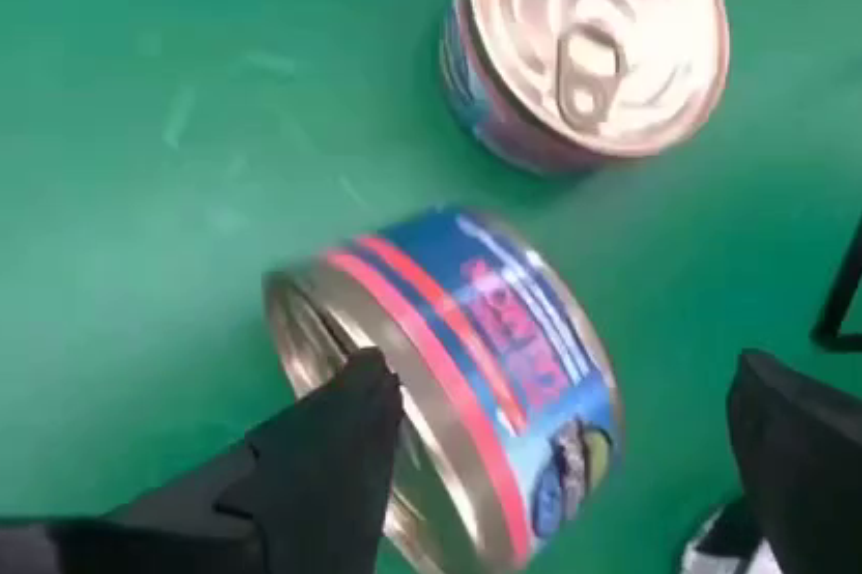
depth of the upright gold-lidded tin near 587,36 ... 18.8 cm
L/R of the upright gold-lidded tin near 587,36 w.r.t. gripper ... right
Fingers up or down in cam image for the upright gold-lidded tin near 587,36 ... up
